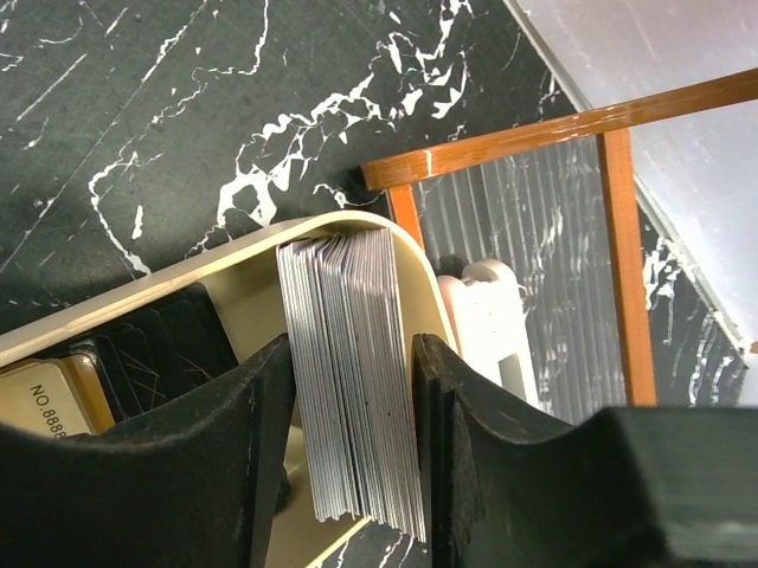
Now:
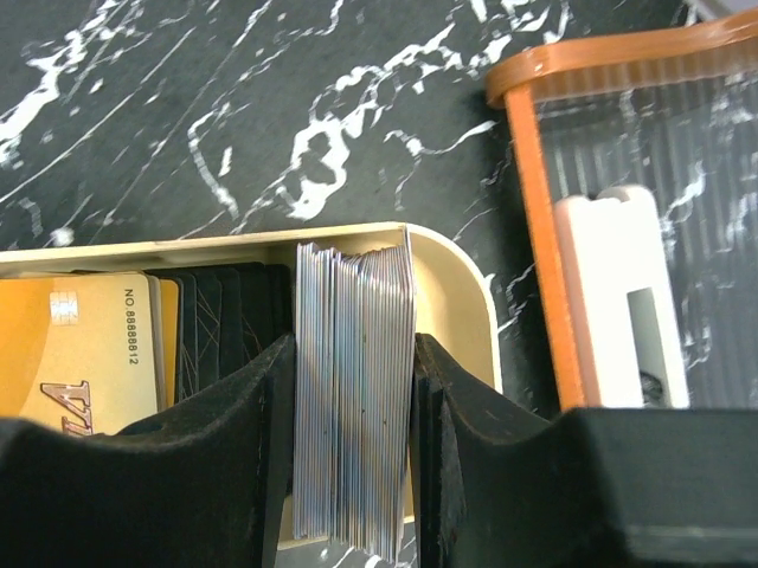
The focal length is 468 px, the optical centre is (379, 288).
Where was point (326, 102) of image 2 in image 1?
[251, 152]
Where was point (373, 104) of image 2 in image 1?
[300, 155]
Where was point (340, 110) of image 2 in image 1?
[266, 161]
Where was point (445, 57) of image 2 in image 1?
[368, 106]
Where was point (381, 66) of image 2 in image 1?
[307, 114]
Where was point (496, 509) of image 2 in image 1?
on the gripper
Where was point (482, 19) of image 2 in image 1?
[399, 71]
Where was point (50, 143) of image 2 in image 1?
out of view
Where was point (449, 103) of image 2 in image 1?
[371, 155]
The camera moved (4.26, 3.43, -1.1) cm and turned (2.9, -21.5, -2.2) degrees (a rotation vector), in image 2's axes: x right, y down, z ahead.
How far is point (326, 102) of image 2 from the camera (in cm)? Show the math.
Match in image 1: (251, 152)
Lens distortion: small
Without the rotation = (251, 152) rotated by (-2.9, 21.5, 2.2) degrees = (435, 180)
Shift in x = 435 − 326 = 109 px
Pixels from centre = 435 − 379 = 56 px
Depth = (focal length × move right − pixels from centre × move ahead) ÷ shift = (468 × 4.26 − 56 × (-1.1)) ÷ 109 = (1993.68 − (-61.6)) ÷ 109 = 2055.28 ÷ 109 = 18.9 cm
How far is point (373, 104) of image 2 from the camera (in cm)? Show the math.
Match in image 1: (300, 155)
Lens distortion: small
Without the rotation = (300, 155) rotated by (-2.9, 21.5, 2.2) degrees = (482, 180)
Shift in x = 482 − 373 = 109 px
Pixels from centre = 482 − 379 = 103 px
Depth = (focal length × move right − pixels from centre × move ahead) ÷ shift = (468 × 4.26 − 103 × (-1.1)) ÷ 109 = (1993.68 − (-113.3)) ÷ 109 = 2106.98 ÷ 109 = 19.3 cm
